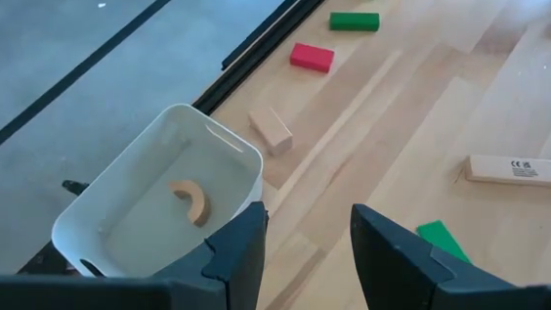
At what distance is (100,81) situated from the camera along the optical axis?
1569 millimetres

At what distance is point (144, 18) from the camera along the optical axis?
174.6 centimetres

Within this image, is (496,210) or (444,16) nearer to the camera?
(496,210)

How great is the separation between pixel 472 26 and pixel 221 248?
1.897ft

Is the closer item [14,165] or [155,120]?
[155,120]

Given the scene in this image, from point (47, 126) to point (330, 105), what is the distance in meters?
1.524

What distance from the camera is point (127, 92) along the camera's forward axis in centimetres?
152.7

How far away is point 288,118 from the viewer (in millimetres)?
443

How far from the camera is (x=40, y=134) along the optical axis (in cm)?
145.2

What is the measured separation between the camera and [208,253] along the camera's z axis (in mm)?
69

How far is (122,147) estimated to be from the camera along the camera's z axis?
1390 millimetres

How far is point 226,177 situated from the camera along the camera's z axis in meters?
0.407

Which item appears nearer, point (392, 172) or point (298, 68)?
point (392, 172)

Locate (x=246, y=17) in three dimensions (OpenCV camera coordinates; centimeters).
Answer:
(-15.2, -73.3, 170.5)

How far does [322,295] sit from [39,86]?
180.6 centimetres

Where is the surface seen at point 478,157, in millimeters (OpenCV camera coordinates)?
(253, 4, 388)

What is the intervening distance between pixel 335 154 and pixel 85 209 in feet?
0.985

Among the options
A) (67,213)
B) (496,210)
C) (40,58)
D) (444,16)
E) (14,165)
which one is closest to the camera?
(67,213)

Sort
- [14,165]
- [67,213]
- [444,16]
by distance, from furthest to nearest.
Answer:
[14,165], [444,16], [67,213]

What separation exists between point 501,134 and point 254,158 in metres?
0.329

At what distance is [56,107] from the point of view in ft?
4.968

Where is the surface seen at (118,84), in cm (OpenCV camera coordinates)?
(-76.2, -34.1, 155.3)

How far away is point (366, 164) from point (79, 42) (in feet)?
6.036
